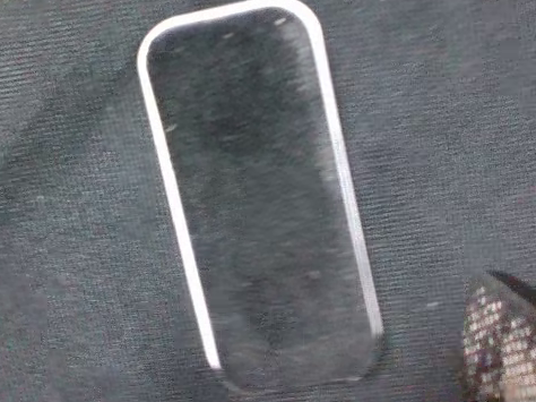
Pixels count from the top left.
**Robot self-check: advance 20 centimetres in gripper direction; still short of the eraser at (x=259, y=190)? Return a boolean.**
false

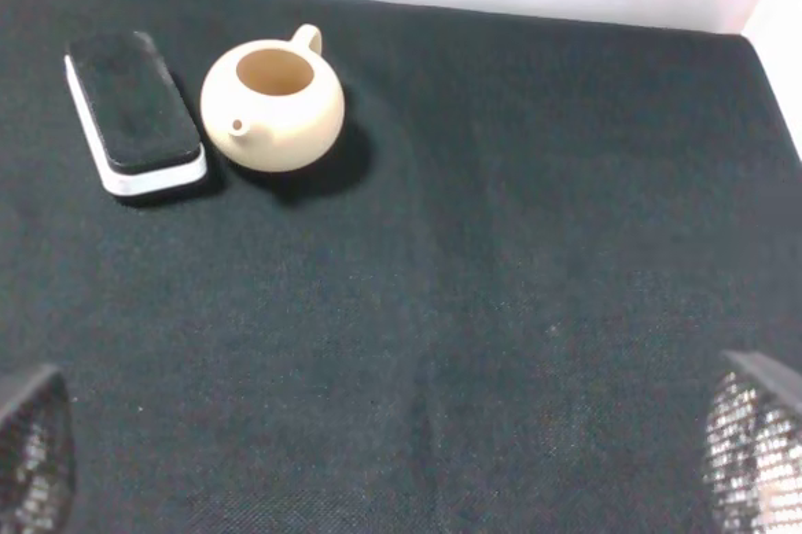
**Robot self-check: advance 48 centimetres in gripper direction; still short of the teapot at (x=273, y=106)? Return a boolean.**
false

